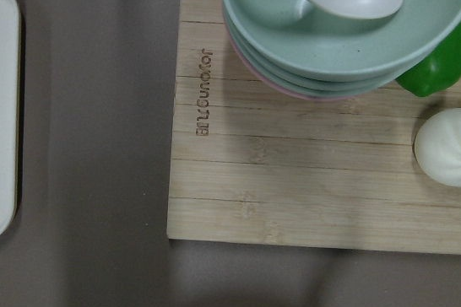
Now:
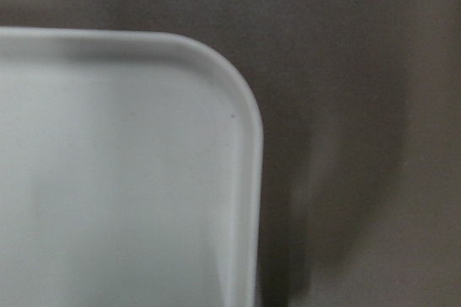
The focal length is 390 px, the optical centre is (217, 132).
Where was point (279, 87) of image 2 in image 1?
[46, 1]
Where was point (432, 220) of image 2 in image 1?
[119, 59]
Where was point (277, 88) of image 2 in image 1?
[44, 2]
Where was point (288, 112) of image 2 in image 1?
[50, 12]
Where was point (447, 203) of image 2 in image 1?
[125, 51]
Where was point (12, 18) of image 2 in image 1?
out of view
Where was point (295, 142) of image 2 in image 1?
[53, 25]
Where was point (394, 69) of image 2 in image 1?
out of view
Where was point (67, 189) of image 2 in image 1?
out of view
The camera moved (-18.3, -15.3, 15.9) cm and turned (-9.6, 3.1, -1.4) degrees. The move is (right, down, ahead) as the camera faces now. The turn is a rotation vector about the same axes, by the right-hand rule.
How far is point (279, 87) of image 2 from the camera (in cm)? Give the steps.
Same point in image 1: (46, 1)
Lens distortion: small
Without the rotation = (46, 1) rotated by (9.6, -3.1, 1.4) degrees = (10, -87)
Shift in x = 10 - 279 = -269 px
Pixels from centre = 10 - 217 = -207 px
Depth = (focal length * move right - pixels from centre * move ahead) / shift = (390 * (-18.3) - (-207) * 15.9) / (-269) = (-7137 - (-3291.3)) / (-269) = -3845.7 / (-269) = 14.3 cm
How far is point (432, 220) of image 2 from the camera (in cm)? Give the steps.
Same point in image 1: (119, 59)
Lens distortion: small
Without the rotation = (119, 59) rotated by (9.6, -3.1, 1.4) degrees = (94, -16)
Shift in x = 94 - 432 = -338 px
Pixels from centre = 94 - 217 = -123 px
Depth = (focal length * move right - pixels from centre * move ahead) / shift = (390 * (-18.3) - (-123) * 15.9) / (-338) = (-7137 - (-1955.7)) / (-338) = -5181.3 / (-338) = 15.3 cm
